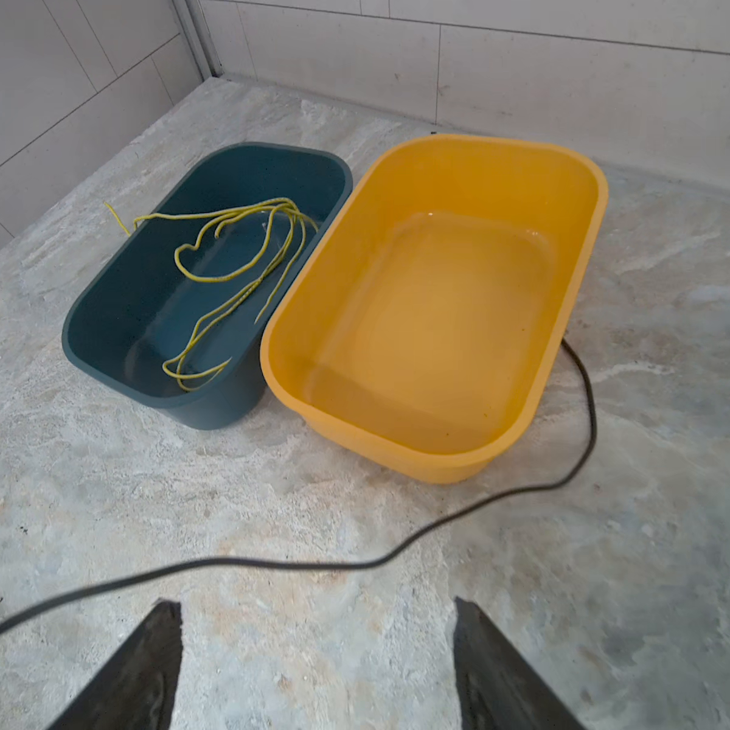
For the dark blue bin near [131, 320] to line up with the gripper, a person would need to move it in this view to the right.
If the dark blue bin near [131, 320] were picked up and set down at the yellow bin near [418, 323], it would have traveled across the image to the right.
